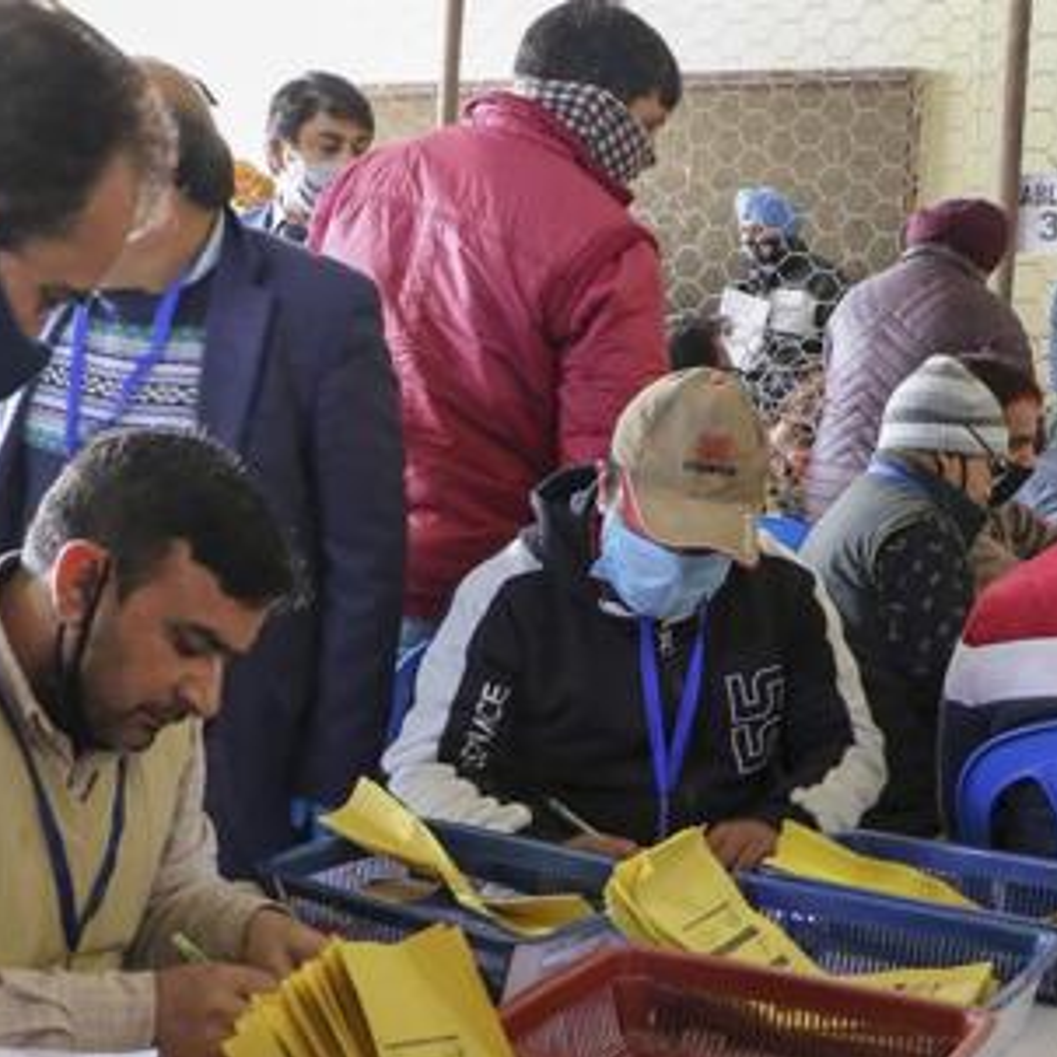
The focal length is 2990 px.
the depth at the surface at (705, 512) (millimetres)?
3226 mm.

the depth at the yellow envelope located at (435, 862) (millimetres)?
2677 mm.

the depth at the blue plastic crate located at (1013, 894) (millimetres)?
2867 mm.

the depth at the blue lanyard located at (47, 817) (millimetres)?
2613 mm.

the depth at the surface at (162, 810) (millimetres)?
2742 mm.

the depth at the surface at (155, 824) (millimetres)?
2730 mm.

